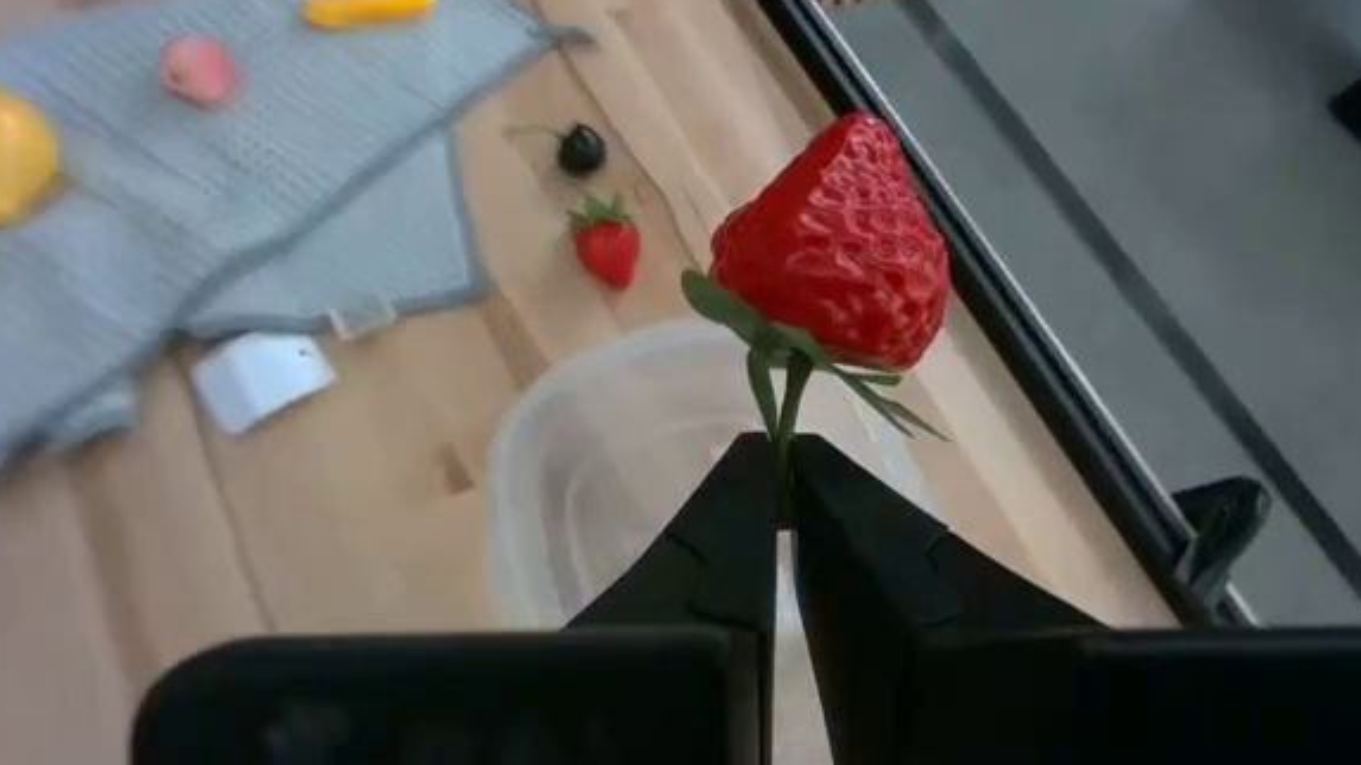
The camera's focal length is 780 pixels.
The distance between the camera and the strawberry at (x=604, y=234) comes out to 37.2 centimeters.
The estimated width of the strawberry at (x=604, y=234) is 3.1 centimeters.
